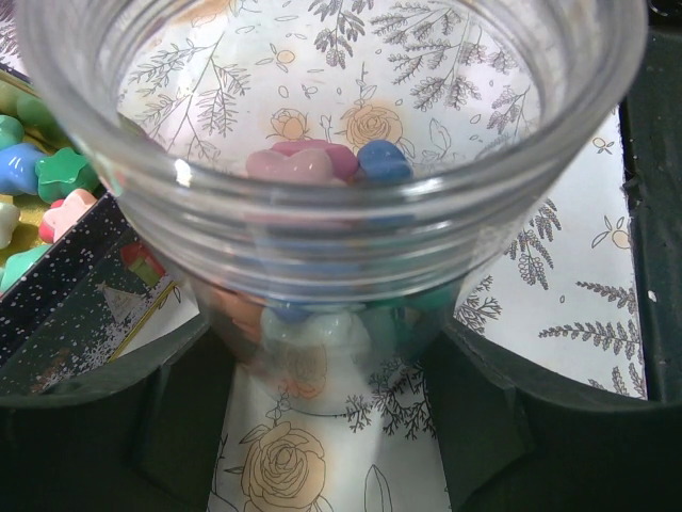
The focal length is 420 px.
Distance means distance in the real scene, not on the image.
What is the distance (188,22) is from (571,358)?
244mm

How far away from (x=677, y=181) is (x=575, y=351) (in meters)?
0.103

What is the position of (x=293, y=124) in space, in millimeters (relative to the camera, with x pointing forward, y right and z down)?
(194, -18, -63)

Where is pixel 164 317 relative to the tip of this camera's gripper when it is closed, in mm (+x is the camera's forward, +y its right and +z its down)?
(4, -60, 3)

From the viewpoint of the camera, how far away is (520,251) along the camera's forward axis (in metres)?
0.167

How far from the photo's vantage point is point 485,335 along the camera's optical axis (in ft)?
0.498

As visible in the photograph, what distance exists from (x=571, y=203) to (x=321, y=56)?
140 millimetres

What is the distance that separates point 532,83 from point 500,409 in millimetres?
187

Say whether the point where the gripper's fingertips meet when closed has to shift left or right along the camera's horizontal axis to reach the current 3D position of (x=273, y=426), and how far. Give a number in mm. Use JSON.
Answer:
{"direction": "left", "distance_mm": 18}

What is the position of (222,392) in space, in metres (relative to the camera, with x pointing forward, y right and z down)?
(0.124, -0.033, 0.039)

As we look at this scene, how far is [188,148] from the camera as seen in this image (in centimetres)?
18.7

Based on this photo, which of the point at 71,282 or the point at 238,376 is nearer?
the point at 71,282

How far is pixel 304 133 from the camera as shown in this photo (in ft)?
0.630

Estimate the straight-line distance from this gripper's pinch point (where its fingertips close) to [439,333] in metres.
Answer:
0.044

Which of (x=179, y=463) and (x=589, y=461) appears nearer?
(x=589, y=461)

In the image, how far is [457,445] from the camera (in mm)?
101

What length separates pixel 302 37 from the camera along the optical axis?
220 mm

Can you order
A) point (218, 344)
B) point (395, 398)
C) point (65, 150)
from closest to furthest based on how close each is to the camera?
1. point (218, 344)
2. point (395, 398)
3. point (65, 150)

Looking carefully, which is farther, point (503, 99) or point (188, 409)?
point (503, 99)

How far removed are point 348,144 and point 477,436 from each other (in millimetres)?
138

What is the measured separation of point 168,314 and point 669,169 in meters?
0.226

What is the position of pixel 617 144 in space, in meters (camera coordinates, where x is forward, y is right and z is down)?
(0.193, 0.133, -0.054)

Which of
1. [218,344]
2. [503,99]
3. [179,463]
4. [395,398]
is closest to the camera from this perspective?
[179,463]

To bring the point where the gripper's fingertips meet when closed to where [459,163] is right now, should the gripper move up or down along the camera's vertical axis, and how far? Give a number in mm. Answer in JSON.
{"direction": "up", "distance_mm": 61}

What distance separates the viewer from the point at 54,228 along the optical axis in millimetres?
135

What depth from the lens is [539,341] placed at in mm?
151

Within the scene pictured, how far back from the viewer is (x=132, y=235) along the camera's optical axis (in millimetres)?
123
